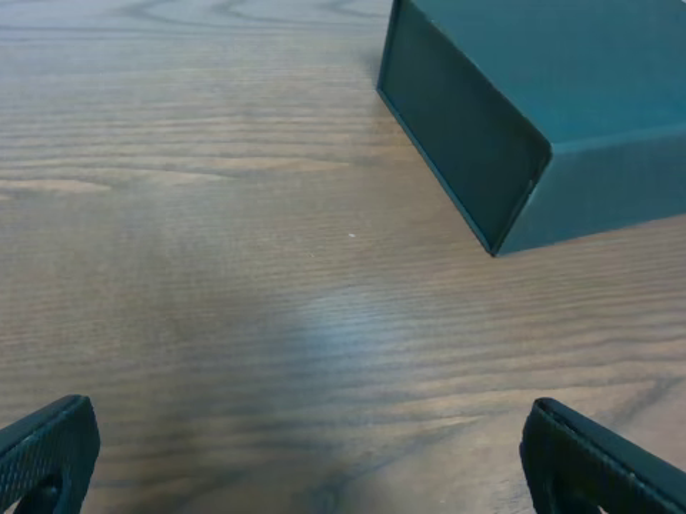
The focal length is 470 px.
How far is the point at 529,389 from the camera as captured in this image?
9.18 inches

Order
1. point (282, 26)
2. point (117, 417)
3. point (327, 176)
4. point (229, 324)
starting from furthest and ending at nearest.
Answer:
point (282, 26) → point (327, 176) → point (229, 324) → point (117, 417)

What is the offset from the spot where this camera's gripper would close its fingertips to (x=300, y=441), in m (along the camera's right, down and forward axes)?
(-0.010, 0.047, 0.107)

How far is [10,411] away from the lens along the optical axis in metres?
0.191

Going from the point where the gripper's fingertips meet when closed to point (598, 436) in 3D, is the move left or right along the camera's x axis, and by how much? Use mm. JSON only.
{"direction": "right", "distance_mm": 50}

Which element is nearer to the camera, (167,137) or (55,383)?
(55,383)

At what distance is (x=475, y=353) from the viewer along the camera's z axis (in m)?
0.241

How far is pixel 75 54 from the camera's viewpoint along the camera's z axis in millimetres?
372

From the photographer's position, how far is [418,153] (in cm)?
33.8

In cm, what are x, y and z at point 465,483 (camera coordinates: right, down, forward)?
(5.2, 9.6, 20.1)

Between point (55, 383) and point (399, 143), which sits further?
point (399, 143)

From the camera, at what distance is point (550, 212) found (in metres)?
0.265

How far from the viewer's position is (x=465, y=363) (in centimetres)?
23.7

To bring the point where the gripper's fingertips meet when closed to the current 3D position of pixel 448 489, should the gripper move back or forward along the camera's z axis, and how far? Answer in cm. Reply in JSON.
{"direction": "forward", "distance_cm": 10.4}

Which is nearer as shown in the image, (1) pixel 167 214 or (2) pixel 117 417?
(2) pixel 117 417

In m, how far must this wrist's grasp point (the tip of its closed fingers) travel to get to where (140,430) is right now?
0.135

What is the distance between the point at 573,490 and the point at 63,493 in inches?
3.58

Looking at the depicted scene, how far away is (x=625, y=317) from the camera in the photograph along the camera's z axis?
0.268m

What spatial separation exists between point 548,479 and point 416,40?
0.286m

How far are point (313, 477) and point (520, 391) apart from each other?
109 mm

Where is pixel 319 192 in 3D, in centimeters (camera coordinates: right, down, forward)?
(-1.6, -4.2, 30.2)

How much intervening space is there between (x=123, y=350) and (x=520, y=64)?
0.260 meters

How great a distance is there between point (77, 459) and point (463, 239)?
24.6 cm

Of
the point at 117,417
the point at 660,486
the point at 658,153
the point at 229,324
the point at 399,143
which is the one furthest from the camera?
the point at 399,143

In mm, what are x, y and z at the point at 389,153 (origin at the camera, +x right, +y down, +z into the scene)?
(32, -74, 334)

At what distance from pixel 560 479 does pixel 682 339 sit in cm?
23.0

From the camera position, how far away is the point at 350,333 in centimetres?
23.9
